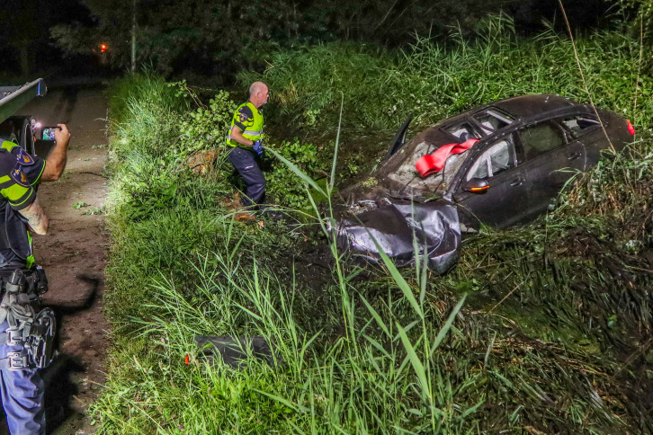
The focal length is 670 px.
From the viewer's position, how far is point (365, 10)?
1833 centimetres

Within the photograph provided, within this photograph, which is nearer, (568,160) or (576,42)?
(568,160)

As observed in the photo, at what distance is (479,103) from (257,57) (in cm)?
802

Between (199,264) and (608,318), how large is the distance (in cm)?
293

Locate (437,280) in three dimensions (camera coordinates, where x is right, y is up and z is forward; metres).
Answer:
(0.83, -0.47, 5.17)

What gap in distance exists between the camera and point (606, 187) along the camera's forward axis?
5.84m

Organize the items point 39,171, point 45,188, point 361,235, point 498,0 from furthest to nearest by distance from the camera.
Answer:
point 498,0 → point 45,188 → point 361,235 → point 39,171

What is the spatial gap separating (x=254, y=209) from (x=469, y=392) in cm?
296

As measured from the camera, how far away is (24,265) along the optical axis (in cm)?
300

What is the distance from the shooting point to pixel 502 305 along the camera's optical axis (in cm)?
478

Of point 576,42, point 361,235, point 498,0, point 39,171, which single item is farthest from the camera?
point 498,0

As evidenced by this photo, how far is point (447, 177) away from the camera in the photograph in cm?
629

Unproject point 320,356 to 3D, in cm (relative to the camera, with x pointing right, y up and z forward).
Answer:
(-4, -78, 382)

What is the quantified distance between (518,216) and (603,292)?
1706 mm

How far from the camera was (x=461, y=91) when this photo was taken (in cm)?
980

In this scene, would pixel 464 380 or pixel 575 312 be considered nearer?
pixel 464 380

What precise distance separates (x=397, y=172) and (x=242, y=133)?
1.66 m

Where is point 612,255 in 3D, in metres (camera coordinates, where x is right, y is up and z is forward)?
(1.99, -0.27, 4.93)

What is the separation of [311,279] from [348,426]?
1.92 metres

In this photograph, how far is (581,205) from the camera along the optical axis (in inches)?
234

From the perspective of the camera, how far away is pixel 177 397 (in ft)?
11.9

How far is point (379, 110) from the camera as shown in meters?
10.6
